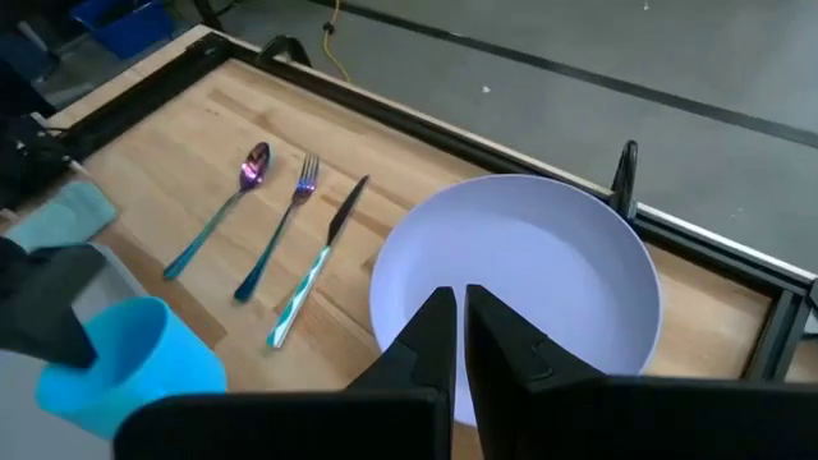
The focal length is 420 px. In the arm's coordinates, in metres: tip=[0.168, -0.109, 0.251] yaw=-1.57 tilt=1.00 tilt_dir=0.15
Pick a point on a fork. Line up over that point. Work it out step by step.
Fork: at (308, 179)
Going straight down, the gripper lands at: (504, 453)
Offset right in the image ≈ -0.207 m
Offset up in the image ≈ 0.310 m
Image right, in the arm's axes = (cos(yaw), sin(yaw)) = (cos(-1.57), sin(-1.57)) = (0.001, -1.000)
Image up, in the arm's axes = (-sin(yaw), cos(yaw)) = (1.000, 0.001)
Move = offset right · image right + offset up · image up = -0.207 · (0.001, -1.000) + 0.310 · (1.000, 0.001) = (0.310, 0.207) m
Target = tip + move = (0.168, -0.109) + (0.310, 0.207) = (0.478, 0.098) m
Distance to move = √(0.310² + 0.207²) = 0.373 m
Lined up already (within 0.02 m)? 0.373 ≥ 0.02, so no
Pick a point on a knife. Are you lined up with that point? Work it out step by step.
Knife: at (285, 321)
Going straight down, the gripper lands at: (504, 453)
Offset right in the image ≈ -0.198 m
Offset up in the image ≈ 0.118 m
Image right, in the arm's axes = (cos(yaw), sin(yaw)) = (cos(-1.57), sin(-1.57)) = (0.001, -1.000)
Image up, in the arm's axes = (-sin(yaw), cos(yaw)) = (1.000, 0.001)
Move = offset right · image right + offset up · image up = -0.198 · (0.001, -1.000) + 0.118 · (1.000, 0.001) = (0.118, 0.198) m
Target = tip + move = (0.168, -0.109) + (0.118, 0.198) = (0.286, 0.089) m
Distance to move = √(0.118² + 0.198²) = 0.230 m
Lined up (within 0.02 m)? 0.230 ≥ 0.02, so no
